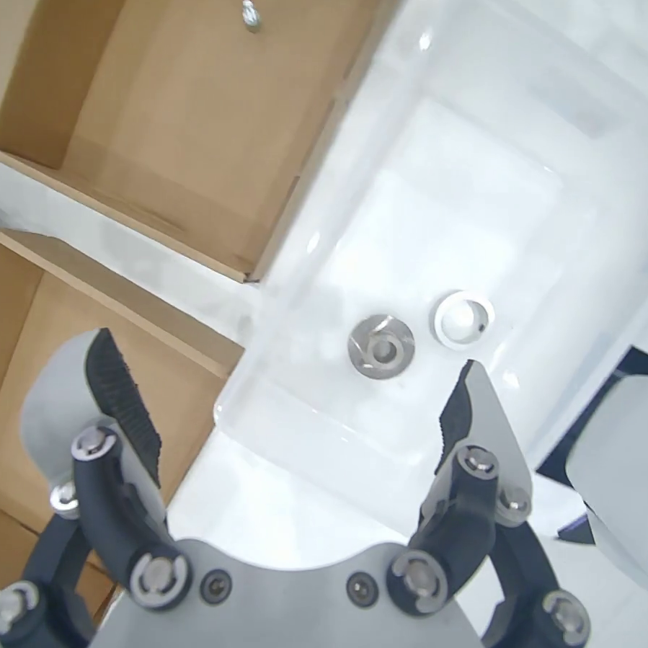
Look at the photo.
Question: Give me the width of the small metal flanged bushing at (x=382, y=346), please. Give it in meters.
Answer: 0.055 meters.

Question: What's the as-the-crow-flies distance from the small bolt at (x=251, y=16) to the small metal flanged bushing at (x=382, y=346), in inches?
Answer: 10.8 inches.

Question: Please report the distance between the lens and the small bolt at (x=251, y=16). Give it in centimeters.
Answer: 24.9 centimeters.

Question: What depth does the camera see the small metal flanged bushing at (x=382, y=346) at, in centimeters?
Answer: 28.2 centimeters.

